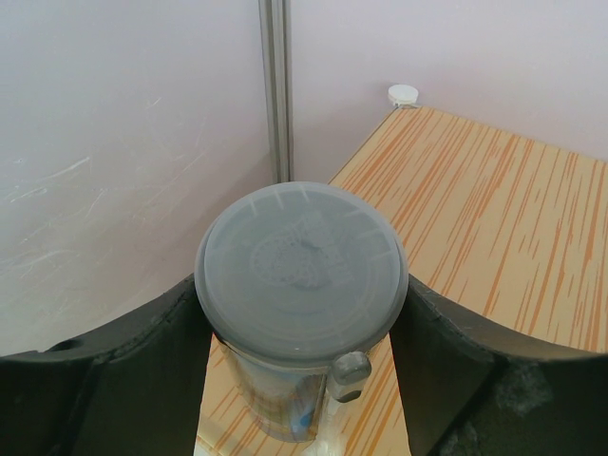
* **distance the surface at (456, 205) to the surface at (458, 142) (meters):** 0.100
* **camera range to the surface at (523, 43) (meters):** 0.390
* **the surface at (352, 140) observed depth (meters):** 0.592
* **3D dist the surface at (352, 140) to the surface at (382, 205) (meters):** 0.287
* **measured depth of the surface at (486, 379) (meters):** 0.064
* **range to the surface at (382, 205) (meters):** 0.332
